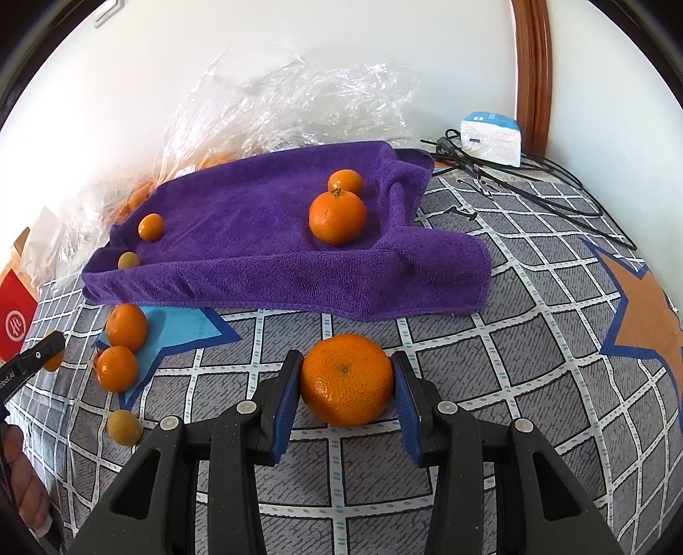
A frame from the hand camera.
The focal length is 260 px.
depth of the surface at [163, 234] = 25.1 cm
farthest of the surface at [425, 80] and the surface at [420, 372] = The surface at [425, 80]
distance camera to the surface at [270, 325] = 15.4 cm
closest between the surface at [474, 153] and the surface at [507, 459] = The surface at [507, 459]
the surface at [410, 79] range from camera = 28.8 cm
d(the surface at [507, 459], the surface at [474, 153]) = 36.9 cm
